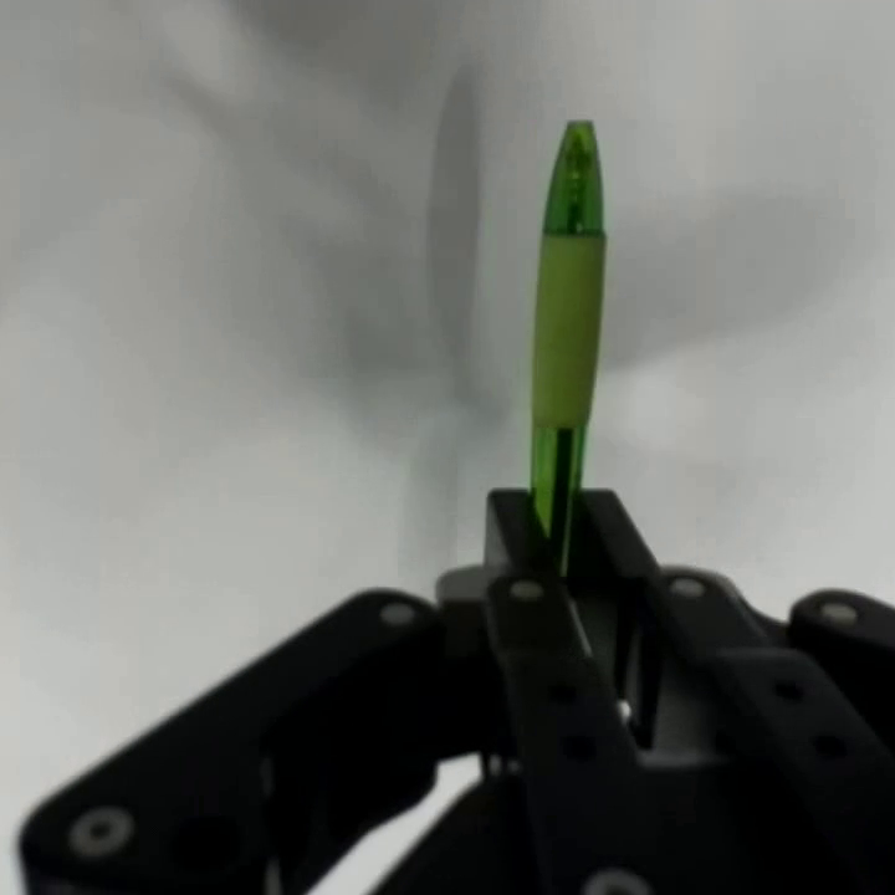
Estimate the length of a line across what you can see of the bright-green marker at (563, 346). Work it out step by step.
Physical size ≈ 1.1 cm
Edge pixels: (532, 345), (599, 349)
Size in the image = √((599 − 532)² + (349 − 345)²) = 67 px
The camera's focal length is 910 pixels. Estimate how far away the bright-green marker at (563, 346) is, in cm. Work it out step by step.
Distance = focal length × physical size ÷ size in the image = 910 × 1.1 ÷ 67 = 14.9 cm
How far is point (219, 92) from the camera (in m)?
0.195
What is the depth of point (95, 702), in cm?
27.7
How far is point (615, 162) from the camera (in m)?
0.201
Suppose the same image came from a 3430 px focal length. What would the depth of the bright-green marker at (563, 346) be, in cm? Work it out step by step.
Distance = focal length × physical size ÷ size in the image = 3430 × 1.1 ÷ 67 = 56.3 cm
